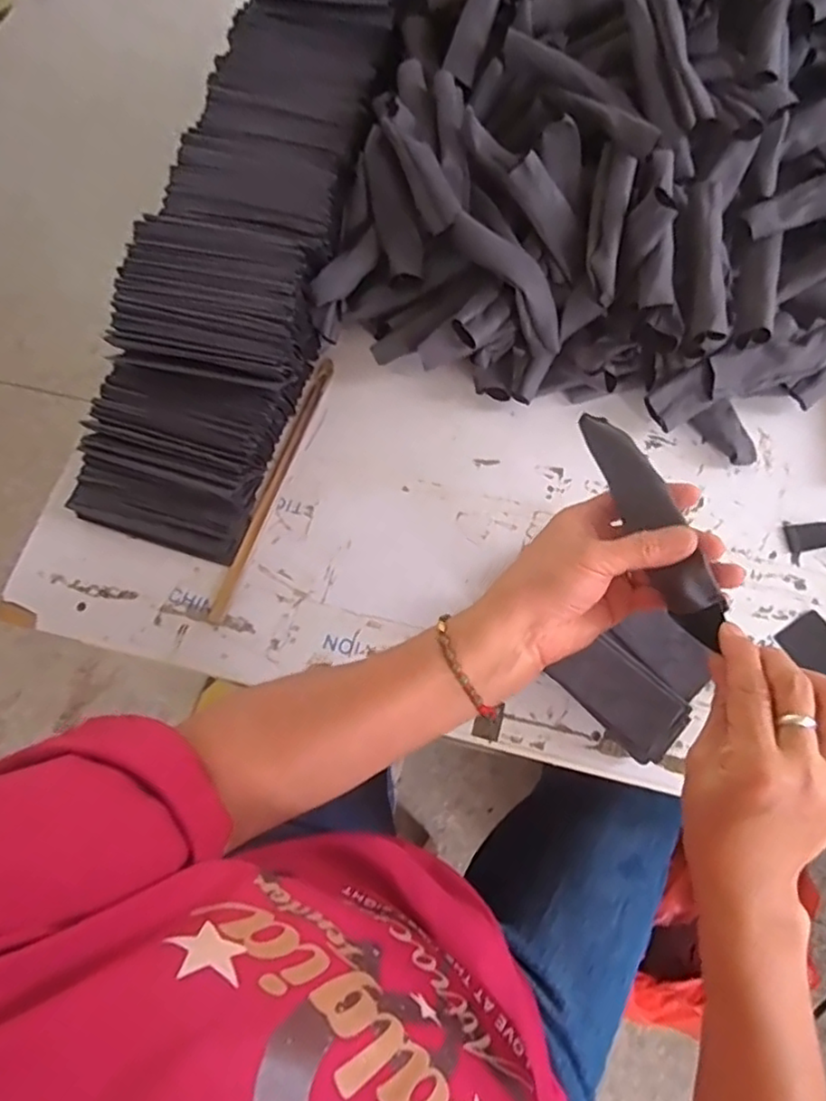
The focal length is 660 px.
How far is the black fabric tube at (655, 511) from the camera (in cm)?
39.9
